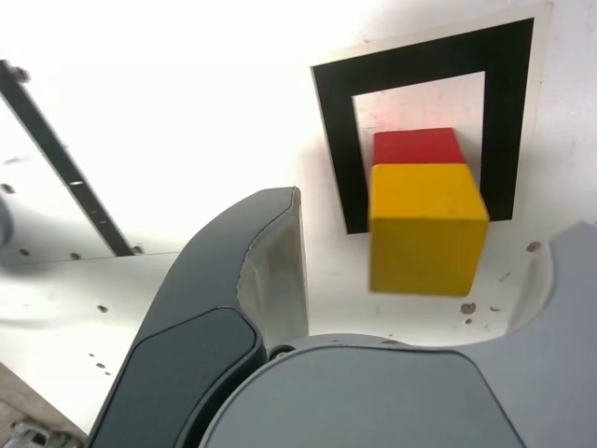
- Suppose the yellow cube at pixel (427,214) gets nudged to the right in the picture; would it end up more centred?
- no
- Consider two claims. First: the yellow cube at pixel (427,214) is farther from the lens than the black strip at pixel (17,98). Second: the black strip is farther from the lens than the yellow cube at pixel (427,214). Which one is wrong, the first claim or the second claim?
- the first claim
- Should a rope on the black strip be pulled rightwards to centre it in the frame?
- yes
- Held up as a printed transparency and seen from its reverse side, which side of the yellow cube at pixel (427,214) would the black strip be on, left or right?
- right
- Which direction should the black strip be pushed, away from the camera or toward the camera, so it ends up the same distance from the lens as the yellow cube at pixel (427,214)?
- toward the camera
